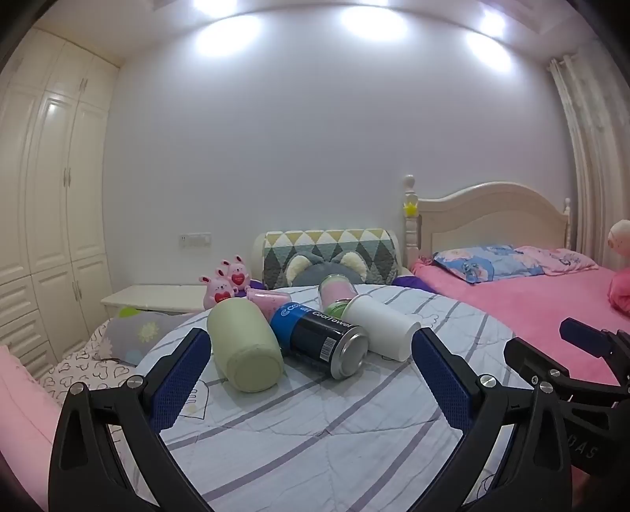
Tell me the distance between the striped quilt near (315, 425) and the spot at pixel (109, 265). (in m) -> Best guess: 2.067 metres.
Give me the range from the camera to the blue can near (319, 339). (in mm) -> The camera is 245 millimetres from the blue can near (319, 339).
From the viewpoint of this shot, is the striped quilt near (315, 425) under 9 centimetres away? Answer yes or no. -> no
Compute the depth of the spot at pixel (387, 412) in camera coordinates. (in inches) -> 7.2 inches.
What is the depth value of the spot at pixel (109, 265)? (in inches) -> It's roughly 57.5 inches from the lens.
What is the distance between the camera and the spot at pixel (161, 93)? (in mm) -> The spot at pixel (161, 93) sits about 1190 millimetres away.
